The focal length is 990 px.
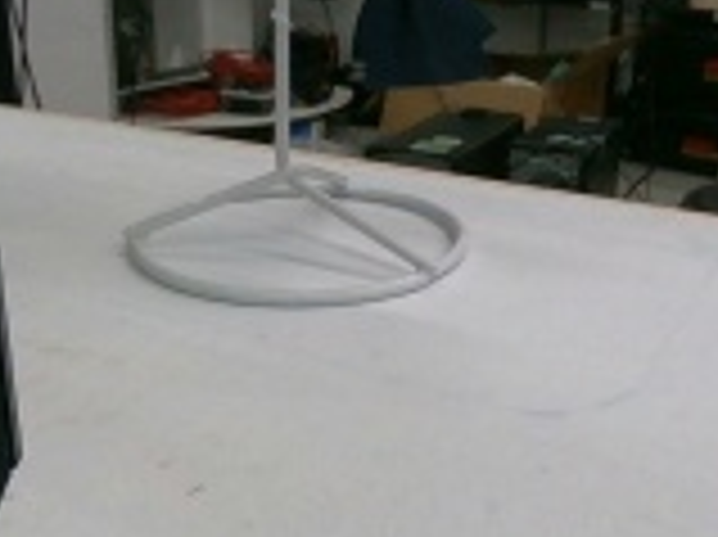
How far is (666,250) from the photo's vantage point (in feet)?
1.299

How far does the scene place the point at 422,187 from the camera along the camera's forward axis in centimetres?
47.6

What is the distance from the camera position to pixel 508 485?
241mm

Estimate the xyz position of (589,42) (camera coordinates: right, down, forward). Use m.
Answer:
(0.701, -0.693, 3.044)

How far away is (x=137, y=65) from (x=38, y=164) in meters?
2.705

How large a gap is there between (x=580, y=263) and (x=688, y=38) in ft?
8.254

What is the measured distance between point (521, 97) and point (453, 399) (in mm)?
2271

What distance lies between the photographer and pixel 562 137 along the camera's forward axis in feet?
6.038

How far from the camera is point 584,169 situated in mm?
1780

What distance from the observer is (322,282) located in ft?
1.192

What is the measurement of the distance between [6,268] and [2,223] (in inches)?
2.30

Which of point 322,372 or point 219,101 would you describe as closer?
point 322,372

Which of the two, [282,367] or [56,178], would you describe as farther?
[56,178]

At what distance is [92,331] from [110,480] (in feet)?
0.295

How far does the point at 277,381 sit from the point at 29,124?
39.1 centimetres

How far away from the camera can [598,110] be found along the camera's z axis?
2.779 meters

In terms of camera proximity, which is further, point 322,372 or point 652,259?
point 652,259

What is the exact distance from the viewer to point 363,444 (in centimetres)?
25.8

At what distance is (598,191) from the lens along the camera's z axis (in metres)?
1.867

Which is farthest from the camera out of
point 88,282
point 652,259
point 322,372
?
point 652,259

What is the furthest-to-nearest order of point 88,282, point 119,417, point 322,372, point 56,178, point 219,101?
point 219,101 > point 56,178 > point 88,282 > point 322,372 > point 119,417

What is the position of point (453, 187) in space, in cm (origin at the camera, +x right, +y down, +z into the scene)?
(4.5, -3.9, 47.6)

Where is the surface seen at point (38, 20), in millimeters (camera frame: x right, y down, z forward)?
(-821, -635, 2459)
